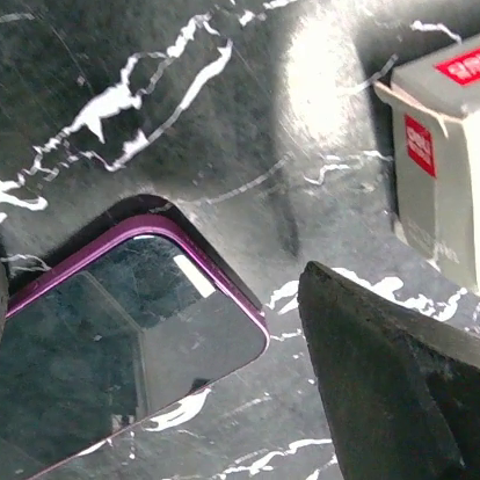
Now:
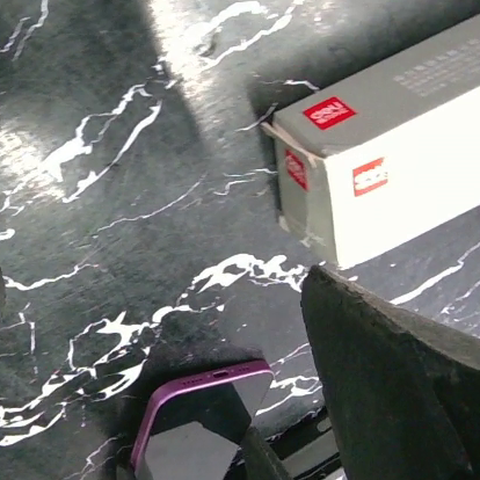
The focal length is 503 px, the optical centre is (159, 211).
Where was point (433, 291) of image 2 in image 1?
out of view
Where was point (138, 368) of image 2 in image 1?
[199, 398]
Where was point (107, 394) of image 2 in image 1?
[160, 424]
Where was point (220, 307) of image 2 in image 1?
hidden
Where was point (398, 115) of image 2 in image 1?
out of view
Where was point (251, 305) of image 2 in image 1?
hidden
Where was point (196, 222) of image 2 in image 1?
[278, 216]
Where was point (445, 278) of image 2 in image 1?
out of view
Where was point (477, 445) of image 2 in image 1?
on the gripper
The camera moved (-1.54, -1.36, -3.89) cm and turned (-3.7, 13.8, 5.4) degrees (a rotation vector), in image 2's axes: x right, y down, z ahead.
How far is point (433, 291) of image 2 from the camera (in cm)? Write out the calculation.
Same point in image 1: out of view, so can't triangulate
Depth by eye ≈ 27.7 cm
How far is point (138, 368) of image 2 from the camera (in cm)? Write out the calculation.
Same point in image 1: (199, 398)
Lens distortion: small
Corrected for the turn = (199, 398) rotated by (3.7, -13.8, -5.4) degrees = (93, 364)
Parallax in x = 93 - 138 = -45 px
Pixels from centre = 93 - 159 = -66 px
Depth = (focal length * move right - pixels from centre * move ahead) / parallax = (503 * (-1.54) - (-66) * (-3.89)) / (-45) = (-774.62 - 256.74) / (-45) = -1031.36 / (-45) = 22.9 cm
